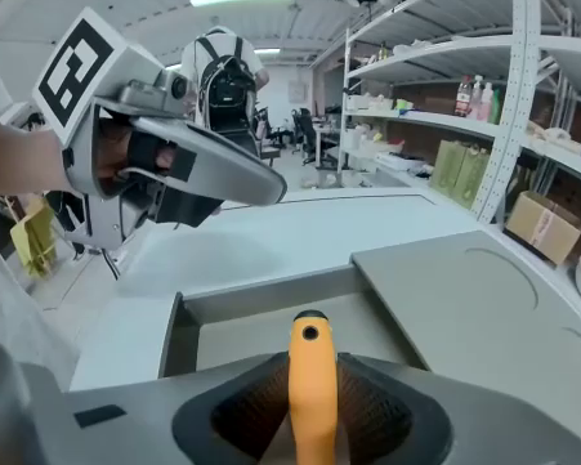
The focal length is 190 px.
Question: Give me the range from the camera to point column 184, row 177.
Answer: Approximately 11.5 cm.

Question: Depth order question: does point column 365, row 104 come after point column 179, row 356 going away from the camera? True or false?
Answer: True.

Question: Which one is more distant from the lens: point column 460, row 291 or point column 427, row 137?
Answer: Point column 427, row 137.

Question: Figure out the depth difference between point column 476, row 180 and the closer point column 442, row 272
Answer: Approximately 58.8 cm.

